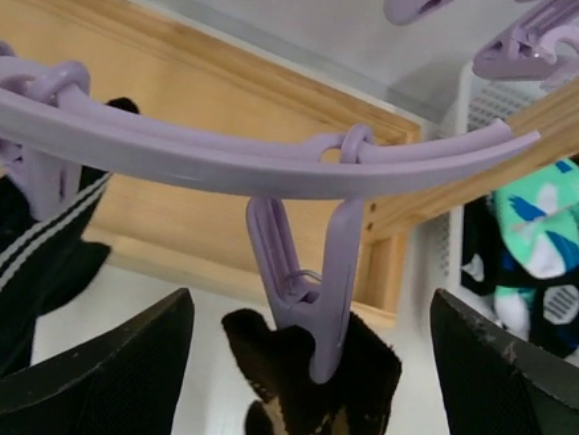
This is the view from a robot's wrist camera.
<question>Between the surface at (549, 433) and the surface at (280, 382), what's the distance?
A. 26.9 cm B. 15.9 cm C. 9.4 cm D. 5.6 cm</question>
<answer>C.</answer>
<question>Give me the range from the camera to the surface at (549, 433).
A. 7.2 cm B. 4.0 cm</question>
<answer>A.</answer>
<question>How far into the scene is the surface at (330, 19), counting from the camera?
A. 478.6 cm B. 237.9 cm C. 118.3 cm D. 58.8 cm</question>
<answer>D.</answer>
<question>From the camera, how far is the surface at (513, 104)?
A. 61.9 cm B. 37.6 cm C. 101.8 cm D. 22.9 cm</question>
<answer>A.</answer>
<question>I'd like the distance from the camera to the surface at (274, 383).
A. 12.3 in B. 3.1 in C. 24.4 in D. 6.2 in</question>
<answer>D.</answer>
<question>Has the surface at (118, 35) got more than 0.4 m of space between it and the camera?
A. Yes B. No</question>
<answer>A.</answer>
